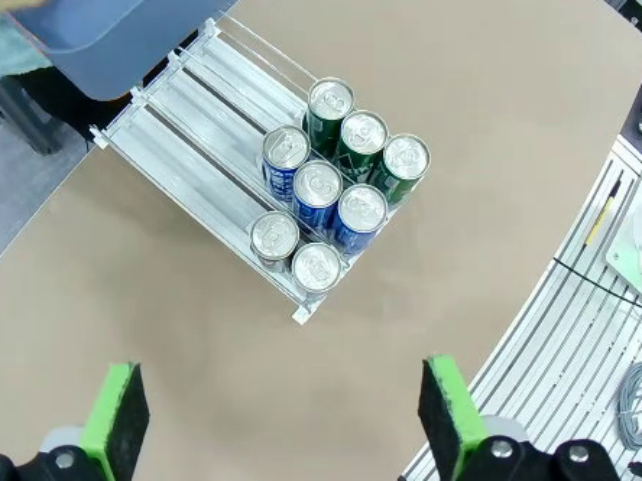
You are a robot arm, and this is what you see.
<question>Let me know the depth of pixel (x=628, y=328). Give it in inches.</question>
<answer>Close to 32.1 inches.</answer>
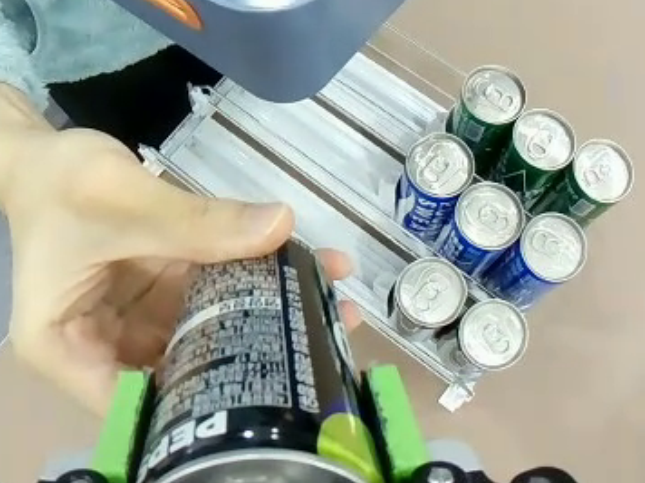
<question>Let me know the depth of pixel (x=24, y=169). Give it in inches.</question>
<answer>Close to 8.5 inches.</answer>
